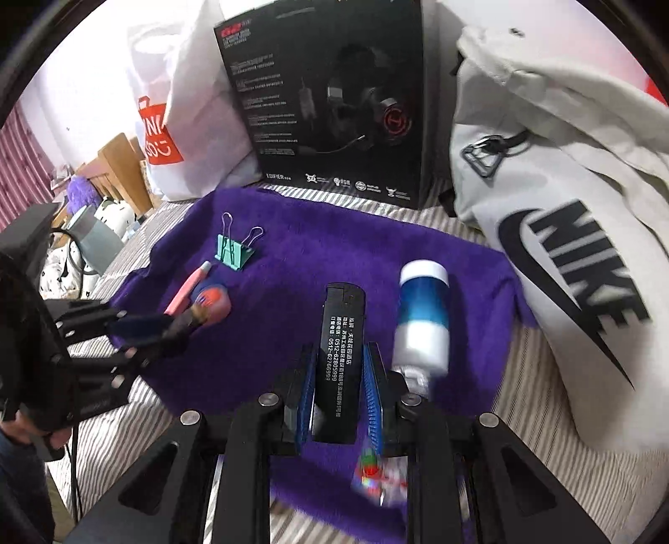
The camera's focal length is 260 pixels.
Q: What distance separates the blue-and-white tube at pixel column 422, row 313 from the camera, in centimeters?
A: The depth is 15.1 centimeters.
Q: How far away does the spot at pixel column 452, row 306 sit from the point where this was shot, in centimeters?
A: Estimated at 18.1 centimeters.
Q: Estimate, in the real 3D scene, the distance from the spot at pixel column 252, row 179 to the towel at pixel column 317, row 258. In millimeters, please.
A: About 181 millimeters.
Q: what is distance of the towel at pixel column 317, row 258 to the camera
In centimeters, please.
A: 23.0 centimeters or so.
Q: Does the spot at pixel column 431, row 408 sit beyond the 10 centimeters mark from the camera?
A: no
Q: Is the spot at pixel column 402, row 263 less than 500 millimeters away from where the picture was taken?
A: yes
